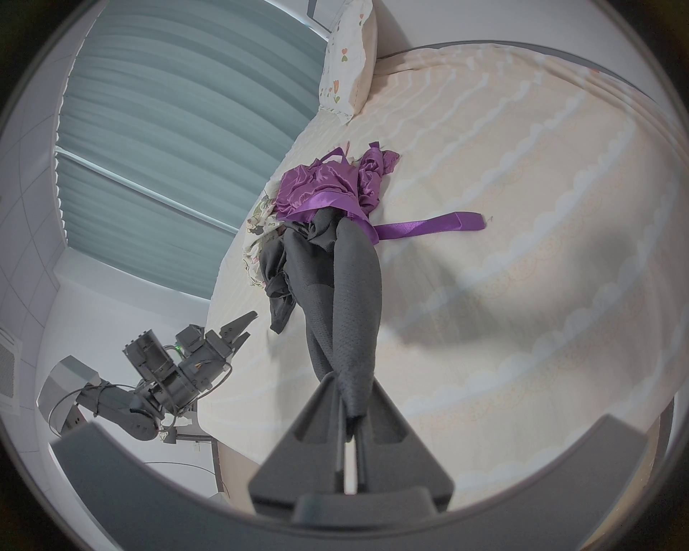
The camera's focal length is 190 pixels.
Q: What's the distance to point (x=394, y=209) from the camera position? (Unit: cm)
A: Roughly 22.9 centimetres.
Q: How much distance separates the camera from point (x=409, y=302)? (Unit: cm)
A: Roughly 17.6 centimetres.
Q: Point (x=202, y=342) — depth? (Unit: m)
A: Roughly 0.252 metres.
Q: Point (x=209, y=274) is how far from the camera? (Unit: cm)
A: Roughly 218.5 centimetres.
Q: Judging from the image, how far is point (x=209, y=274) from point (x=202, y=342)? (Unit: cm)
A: Roughly 250.7 centimetres.
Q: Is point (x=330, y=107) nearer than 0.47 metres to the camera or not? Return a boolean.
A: False
